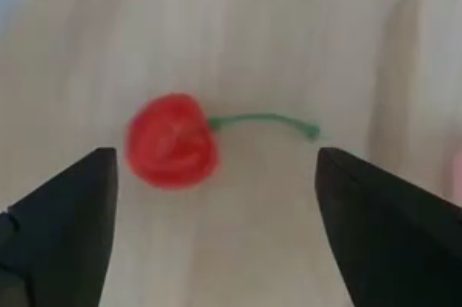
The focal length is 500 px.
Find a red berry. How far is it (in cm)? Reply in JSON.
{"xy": [174, 157], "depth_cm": 13.0}
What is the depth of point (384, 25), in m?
0.147
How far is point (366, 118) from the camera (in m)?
0.146
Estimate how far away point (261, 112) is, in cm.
14.8
